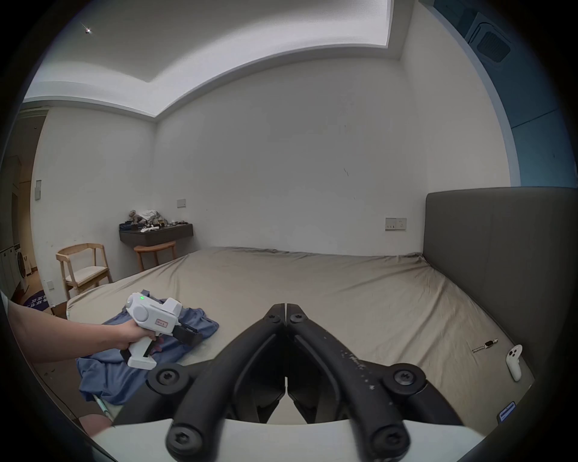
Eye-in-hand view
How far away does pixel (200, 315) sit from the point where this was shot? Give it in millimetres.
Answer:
Close to 541 mm.
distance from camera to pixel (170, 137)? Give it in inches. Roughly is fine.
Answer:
That's 68 in.
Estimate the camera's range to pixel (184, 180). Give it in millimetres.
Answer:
Depth: 1706 mm.
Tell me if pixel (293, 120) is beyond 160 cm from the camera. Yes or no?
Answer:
no
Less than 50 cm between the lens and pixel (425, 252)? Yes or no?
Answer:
no
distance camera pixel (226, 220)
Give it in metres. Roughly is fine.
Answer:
Depth: 1.59 m.
